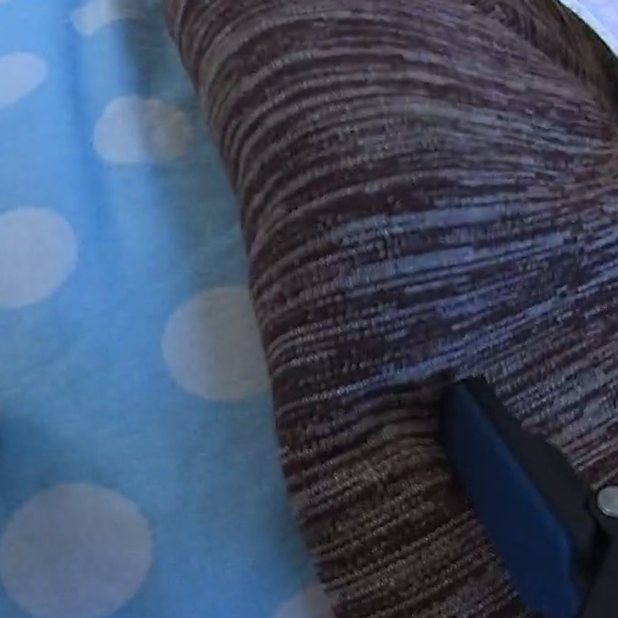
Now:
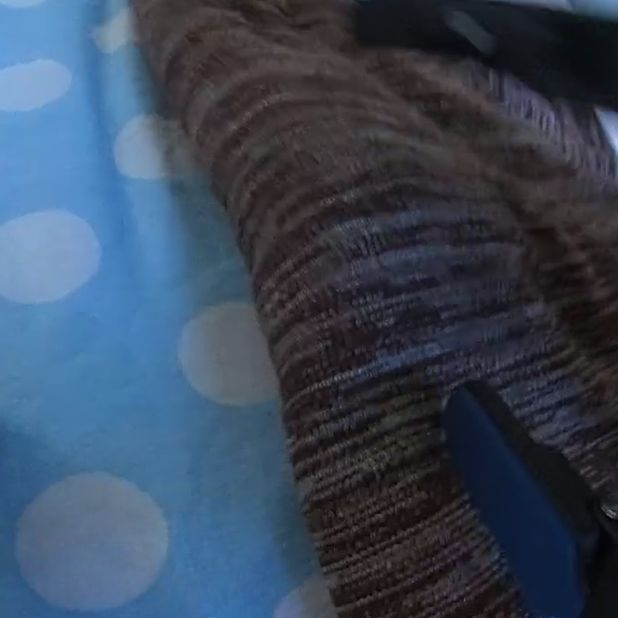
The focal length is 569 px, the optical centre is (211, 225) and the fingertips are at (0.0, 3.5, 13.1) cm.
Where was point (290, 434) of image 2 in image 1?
[284, 444]
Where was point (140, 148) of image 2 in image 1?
[121, 132]
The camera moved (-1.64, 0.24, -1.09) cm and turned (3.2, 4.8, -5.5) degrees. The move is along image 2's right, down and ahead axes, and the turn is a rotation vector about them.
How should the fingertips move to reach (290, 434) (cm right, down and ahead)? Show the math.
In image 1: (284, 444)
Lens distortion: significant, but it mostly cancels in the depth
With the camera's turn undone = (284, 444) rotated by (-3.2, -4.8, 5.5) degrees = (214, 484)
Disparity in x = 214 - 290 = -76 px
Pixels from centre = 214 - 211 = 3 px
Depth = (focal length × move right - pixels from centre × move ahead) / disparity = (569 × (-1.64) - 3 × (-1.09)) / (-76) = (-933.16 - (-3.27)) / (-76) = -929.89 / (-76) = 12.2 cm
Right of the camera ≈ 1.8 cm
Down from the camera ≈ 4.7 cm
Offset = (right, down, depth) - fingertips = (1.8, 4.7, 12.2) - (0.0, 3.5, 13.1) = (1.8, 1.2, -0.9) cm
Would the fingertips close on that exact spot? yes
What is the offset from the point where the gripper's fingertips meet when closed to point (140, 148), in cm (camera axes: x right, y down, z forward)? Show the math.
In image 1: (121, 132)
Lens distortion: small
With the camera's turn undone = (121, 132) rotated by (-3.2, -4.8, 5.5) degrees = (80, 153)
Disparity in x = 80 - 140 = -60 px
Pixels from centre = 80 - 211 = -131 px
Depth = (focal length × move right - pixels from centre × move ahead) / disparity = (569 × (-1.64) - (-131) × (-1.09)) / (-60) = (-933.16 - 142.79) / (-60) = -1075.95 / (-60) = 17.9 cm
Right of the camera = (x - centre x) × depth / focal length = (140 - 211) × 17.9 / 569 = -2.2 cm
Down from the camera = (y - centre y) × depth / focal length = (148 - 225) × 17.9 / 569 = -2.4 cm
Offset = (right, down, depth) - fingertips = (-2.2, -2.4, 17.9) - (0.0, 3.5, 13.1) = (-2.2, -5.9, 4.8) cm
Would the fingertips close on that exact spot? no
